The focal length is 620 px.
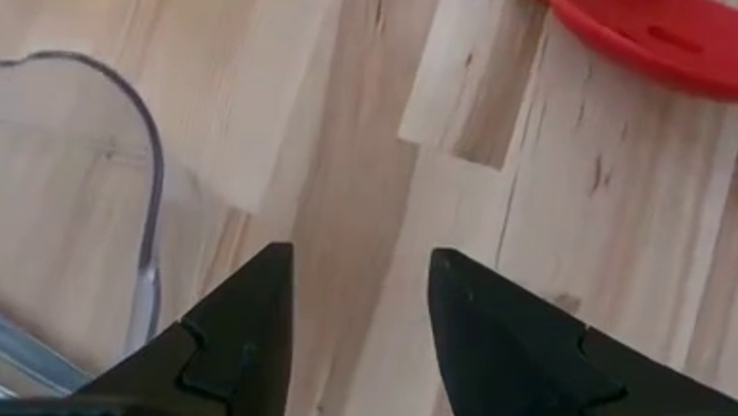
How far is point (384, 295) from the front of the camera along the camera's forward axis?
0.250 m

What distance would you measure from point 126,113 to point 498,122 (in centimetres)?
15.4

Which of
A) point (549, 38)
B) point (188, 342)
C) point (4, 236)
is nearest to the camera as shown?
point (188, 342)

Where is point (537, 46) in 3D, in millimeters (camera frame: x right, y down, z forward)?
(70, -67, 261)

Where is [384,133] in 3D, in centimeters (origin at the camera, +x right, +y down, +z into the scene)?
(0.6, -3.1, 25.4)

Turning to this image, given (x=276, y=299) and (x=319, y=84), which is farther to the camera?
(x=319, y=84)

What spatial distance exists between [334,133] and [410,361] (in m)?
0.096

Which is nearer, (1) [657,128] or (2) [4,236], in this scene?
(2) [4,236]

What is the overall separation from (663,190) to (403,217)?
0.106m

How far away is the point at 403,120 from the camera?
255 mm

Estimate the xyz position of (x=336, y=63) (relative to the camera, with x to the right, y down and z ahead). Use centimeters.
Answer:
(-1.4, -6.0, 25.4)

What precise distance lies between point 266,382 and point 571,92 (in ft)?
0.712

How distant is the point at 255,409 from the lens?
0.236 feet

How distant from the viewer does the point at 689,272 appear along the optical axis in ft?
0.852

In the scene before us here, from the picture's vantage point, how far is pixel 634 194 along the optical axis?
0.260 metres

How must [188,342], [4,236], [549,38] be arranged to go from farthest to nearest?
1. [549,38]
2. [4,236]
3. [188,342]

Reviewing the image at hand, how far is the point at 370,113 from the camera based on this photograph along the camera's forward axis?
0.834 feet

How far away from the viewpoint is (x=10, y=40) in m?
0.243

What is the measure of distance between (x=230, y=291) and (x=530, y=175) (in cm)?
19.3

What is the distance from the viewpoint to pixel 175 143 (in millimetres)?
247

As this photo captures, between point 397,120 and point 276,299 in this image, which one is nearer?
point 276,299

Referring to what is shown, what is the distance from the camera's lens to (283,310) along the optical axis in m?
0.091

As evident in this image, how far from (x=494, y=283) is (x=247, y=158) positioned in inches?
6.86
